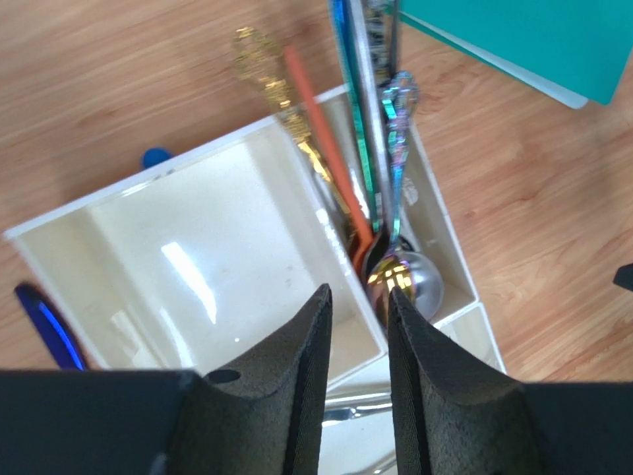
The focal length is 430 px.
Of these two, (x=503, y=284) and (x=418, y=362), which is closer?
(x=418, y=362)

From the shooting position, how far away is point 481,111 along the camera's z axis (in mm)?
337

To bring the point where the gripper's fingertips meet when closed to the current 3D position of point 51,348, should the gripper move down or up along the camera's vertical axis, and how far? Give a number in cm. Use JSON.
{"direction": "down", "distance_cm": 5.5}

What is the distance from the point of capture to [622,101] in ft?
1.178

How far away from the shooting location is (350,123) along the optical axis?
0.268 metres

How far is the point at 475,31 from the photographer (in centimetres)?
30.7

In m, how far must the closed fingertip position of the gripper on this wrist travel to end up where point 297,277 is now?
0.184

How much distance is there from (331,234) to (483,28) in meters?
0.199

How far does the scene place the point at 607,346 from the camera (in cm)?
40.8

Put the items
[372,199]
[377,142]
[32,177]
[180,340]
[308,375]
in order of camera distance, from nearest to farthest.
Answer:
[308,375], [377,142], [372,199], [32,177], [180,340]

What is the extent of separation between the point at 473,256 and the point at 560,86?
161mm

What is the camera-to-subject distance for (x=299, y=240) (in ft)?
1.067

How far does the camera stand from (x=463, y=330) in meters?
0.341

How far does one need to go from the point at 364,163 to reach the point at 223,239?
12.2cm

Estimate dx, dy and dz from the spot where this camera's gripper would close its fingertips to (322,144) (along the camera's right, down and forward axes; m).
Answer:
(-0.012, -0.073, 0.096)

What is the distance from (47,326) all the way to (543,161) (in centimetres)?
40.3

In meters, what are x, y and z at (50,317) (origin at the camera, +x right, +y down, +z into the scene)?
(-0.178, 0.054, 0.307)

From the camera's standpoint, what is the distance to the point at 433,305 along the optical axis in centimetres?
28.5

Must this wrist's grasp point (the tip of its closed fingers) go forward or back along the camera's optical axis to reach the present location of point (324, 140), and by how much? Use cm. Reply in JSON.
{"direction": "forward", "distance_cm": 9.3}

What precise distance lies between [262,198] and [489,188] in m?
0.190

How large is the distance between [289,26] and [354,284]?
0.603 ft

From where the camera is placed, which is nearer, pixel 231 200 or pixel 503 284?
pixel 231 200

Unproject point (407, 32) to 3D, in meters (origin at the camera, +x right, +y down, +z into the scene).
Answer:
(0.069, -0.153, 0.315)

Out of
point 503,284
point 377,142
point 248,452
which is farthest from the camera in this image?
point 503,284

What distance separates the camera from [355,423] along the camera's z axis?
0.365 metres

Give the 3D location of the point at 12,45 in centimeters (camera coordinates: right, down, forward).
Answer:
(-18.0, -11.5, 27.6)
